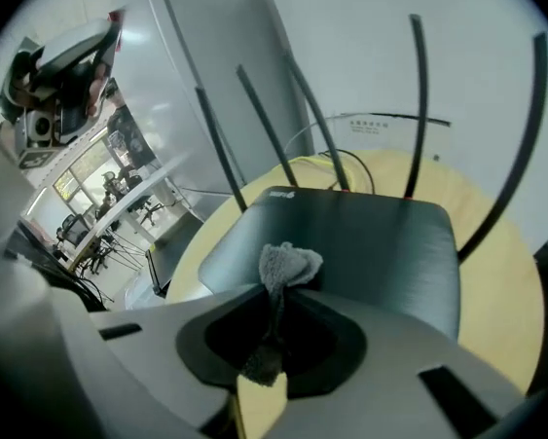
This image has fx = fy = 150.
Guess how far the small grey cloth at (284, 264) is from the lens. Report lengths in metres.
about 0.103 m

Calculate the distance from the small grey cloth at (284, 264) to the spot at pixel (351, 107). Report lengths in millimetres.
about 449 mm

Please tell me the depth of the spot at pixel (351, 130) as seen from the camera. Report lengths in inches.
about 14.1 in

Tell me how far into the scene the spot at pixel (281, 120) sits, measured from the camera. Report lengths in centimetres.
about 53.8 cm

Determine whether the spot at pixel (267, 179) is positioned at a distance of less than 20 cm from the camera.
no

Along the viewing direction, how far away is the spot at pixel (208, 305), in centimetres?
about 7.1 cm

